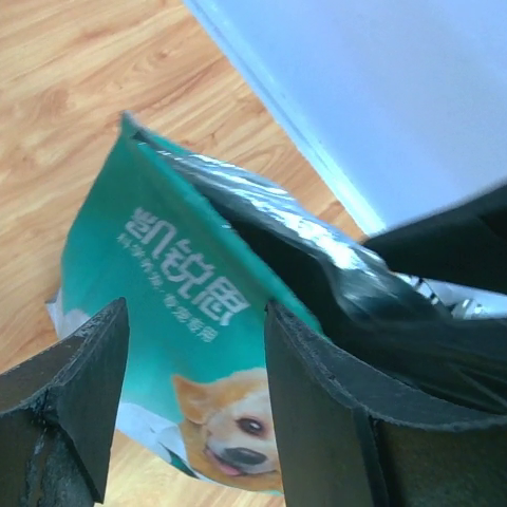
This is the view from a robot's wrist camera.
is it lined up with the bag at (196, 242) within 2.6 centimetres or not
Yes.
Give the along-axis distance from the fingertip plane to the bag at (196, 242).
The bag at (196, 242) is 0.019 metres ahead.
